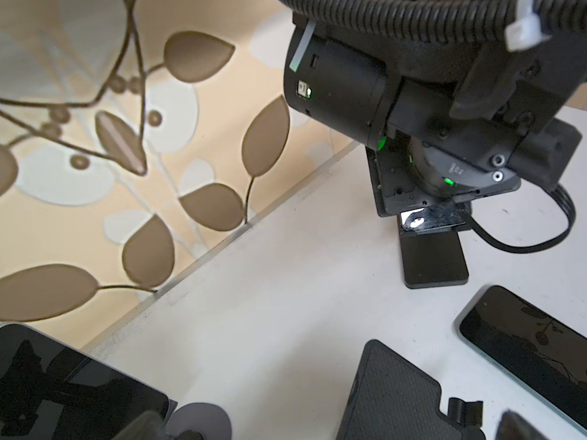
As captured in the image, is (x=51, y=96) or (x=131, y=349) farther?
(x=131, y=349)

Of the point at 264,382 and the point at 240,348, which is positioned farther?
the point at 240,348

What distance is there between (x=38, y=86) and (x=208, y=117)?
164 mm

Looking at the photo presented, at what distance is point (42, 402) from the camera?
8.66 inches

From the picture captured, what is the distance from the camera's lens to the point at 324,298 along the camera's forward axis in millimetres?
390

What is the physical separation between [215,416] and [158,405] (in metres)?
0.07

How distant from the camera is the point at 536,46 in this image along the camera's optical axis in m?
0.09

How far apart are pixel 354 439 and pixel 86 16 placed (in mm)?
405

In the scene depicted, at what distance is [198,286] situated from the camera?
1.516 ft

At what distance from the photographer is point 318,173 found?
0.58 metres

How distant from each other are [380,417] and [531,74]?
0.18 m

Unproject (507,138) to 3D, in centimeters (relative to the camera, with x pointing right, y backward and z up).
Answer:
(8.4, -12.3, 3.0)

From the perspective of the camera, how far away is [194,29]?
1.312 ft

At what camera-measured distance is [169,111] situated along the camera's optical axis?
0.42 metres

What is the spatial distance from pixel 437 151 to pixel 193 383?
34.4 centimetres

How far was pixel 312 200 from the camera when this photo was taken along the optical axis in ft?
1.68

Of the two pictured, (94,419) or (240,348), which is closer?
(94,419)

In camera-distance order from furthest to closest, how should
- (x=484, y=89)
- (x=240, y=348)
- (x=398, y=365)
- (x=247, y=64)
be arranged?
(x=247, y=64) > (x=240, y=348) > (x=398, y=365) > (x=484, y=89)

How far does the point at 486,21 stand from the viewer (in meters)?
0.08

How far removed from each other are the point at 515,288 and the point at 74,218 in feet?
1.61

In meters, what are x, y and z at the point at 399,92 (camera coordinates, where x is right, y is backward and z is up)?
(0.049, -0.148, 0.053)

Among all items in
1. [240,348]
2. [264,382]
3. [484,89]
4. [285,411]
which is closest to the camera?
[484,89]

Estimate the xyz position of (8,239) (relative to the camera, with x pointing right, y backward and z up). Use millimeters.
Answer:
(-291, -380, -21)
